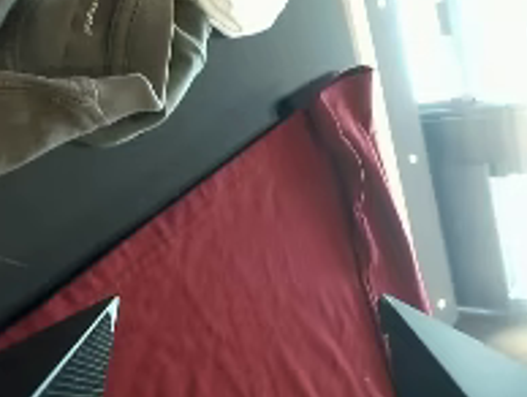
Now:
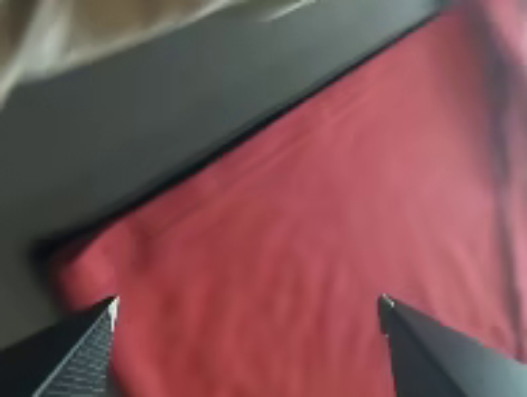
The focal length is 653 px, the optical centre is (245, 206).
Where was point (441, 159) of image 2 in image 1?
[301, 251]
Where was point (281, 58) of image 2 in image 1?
[133, 180]
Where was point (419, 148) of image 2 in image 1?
[278, 243]
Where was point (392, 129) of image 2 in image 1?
[249, 230]
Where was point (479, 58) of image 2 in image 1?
[324, 157]
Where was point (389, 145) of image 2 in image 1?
[249, 245]
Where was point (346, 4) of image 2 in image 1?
[190, 125]
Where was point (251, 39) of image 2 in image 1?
[102, 166]
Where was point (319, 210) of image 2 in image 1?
[187, 313]
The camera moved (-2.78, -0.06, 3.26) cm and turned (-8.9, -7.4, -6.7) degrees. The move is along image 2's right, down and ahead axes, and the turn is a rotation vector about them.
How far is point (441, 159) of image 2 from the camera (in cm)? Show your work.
Same point in image 1: (301, 251)
Lens distortion: small
Corrected for the turn = (301, 251) rotated by (8.9, 7.4, 6.7) degrees = (388, 161)
Parallax in x = 388 - 441 = -53 px
Pixels from centre = 388 - 245 = 143 px
Depth = (focal length * move right - pixels from centre * move ahead) / parallax = (653 * (-2.78) - 143 * 3.26) / (-53) = (-1815.34 - 466.18) / (-53) = -2281.52 / (-53) = 43.0 cm
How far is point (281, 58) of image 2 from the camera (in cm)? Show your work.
Same point in image 1: (133, 180)
Lens distortion: small
Corrected for the turn = (133, 180) rotated by (8.9, 7.4, 6.7) degrees = (227, 70)
Parallax in x = 227 - 281 = -54 px
Pixels from centre = 227 - 245 = -18 px
Depth = (focal length * move right - pixels from centre * move ahead) / parallax = (653 * (-2.78) - (-18) * 3.26) / (-54) = (-1815.34 - (-58.68)) / (-54) = -1756.66 / (-54) = 32.5 cm
